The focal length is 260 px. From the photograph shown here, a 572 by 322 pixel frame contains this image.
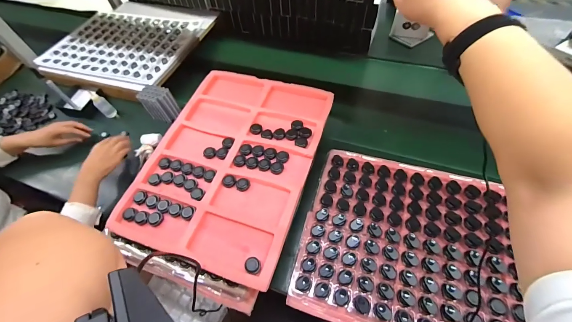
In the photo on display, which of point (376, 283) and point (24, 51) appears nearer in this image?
point (376, 283)

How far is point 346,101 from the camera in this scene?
952 millimetres

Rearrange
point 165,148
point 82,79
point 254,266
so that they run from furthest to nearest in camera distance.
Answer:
point 82,79
point 165,148
point 254,266

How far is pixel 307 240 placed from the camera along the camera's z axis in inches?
22.02

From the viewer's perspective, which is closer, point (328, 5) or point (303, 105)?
point (303, 105)

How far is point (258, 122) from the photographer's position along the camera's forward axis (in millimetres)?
667

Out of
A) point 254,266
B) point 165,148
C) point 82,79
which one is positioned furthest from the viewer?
point 82,79

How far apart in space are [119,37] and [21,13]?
2.155ft

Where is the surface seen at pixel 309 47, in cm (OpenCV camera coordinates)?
(9.5, -44.9, 102.8)

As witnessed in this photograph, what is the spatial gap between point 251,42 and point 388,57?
0.561m

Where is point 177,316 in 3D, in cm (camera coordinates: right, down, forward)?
(-36.6, 52.7, 88.0)

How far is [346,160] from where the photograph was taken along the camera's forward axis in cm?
64.4

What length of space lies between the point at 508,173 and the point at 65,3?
6.638ft

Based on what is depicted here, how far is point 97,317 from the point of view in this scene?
130 mm

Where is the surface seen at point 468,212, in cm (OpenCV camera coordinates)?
(38.5, 10.9, 54.9)

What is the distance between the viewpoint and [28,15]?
1205 mm

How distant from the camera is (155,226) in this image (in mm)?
548

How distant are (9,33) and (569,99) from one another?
4.435 feet

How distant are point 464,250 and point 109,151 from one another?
85.1 cm

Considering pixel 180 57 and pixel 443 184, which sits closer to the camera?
pixel 443 184

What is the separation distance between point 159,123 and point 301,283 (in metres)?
0.700

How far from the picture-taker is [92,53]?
92.7cm

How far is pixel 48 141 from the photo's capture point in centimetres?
72.5
